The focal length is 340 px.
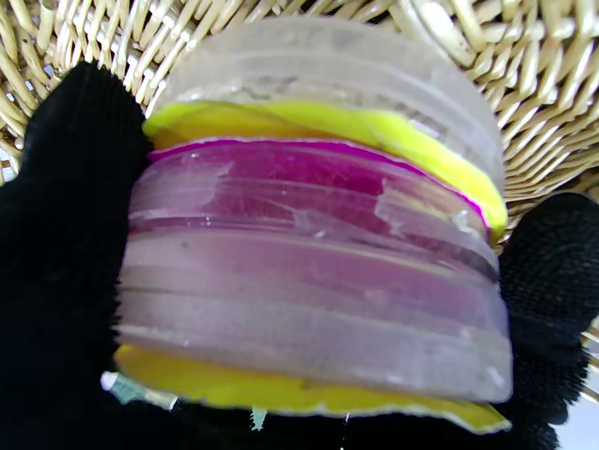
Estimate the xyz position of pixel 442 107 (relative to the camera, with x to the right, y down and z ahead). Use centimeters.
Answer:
(2.8, -2.3, 6.8)

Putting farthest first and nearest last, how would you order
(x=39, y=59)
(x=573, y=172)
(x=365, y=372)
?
(x=39, y=59)
(x=573, y=172)
(x=365, y=372)

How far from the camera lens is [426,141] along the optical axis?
0.218 feet

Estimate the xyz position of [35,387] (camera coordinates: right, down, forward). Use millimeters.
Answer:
(-40, 24, 49)

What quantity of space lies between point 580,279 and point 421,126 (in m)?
0.044

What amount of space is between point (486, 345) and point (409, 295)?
2.1 centimetres

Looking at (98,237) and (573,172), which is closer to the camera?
(98,237)

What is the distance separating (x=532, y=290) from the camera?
7.2 centimetres

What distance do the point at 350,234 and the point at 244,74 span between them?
0.123ft

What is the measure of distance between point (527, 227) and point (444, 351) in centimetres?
3.5

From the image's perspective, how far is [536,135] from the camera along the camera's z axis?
9.8 cm

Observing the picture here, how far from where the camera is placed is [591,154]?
97mm

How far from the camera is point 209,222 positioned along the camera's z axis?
62 millimetres

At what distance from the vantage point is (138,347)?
5.9 centimetres

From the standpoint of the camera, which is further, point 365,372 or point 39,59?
point 39,59

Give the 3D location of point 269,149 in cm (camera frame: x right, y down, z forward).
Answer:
(-0.6, -1.4, 6.5)

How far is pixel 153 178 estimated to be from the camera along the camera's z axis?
69 mm

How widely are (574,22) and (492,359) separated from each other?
0.239 ft

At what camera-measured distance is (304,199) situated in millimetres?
61

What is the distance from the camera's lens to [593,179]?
0.103 m

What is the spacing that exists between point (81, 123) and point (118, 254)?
2.6cm

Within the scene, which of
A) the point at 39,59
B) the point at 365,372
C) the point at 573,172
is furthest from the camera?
the point at 39,59
